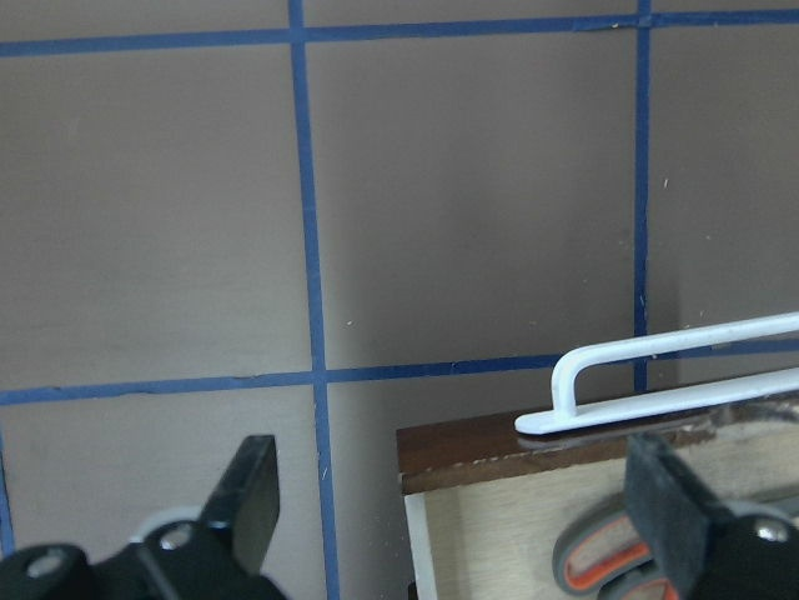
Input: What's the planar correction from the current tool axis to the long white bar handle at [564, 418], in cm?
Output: 5.9 cm to the right and 4.1 cm down
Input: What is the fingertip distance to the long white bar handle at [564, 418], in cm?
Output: 13.3 cm
